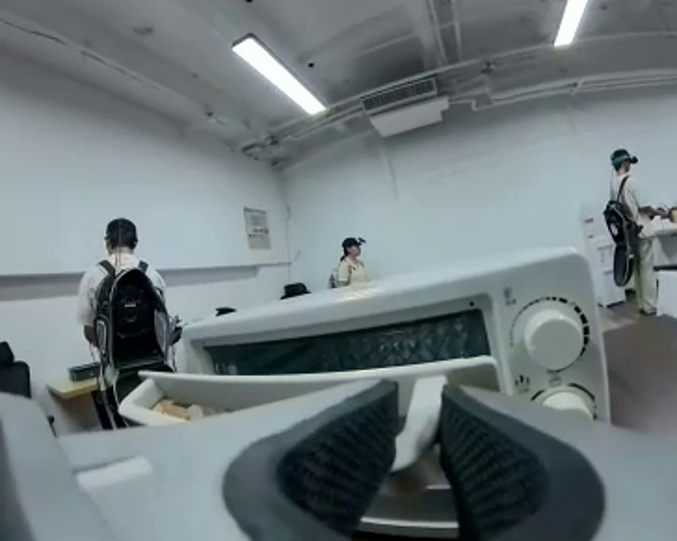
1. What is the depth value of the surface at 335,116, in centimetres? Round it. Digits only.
334
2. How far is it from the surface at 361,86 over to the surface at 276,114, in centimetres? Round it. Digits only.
118
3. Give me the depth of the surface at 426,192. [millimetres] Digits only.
3530
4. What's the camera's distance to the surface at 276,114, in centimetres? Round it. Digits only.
350
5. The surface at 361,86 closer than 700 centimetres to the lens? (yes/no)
Yes
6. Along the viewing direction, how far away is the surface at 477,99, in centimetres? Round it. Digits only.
279
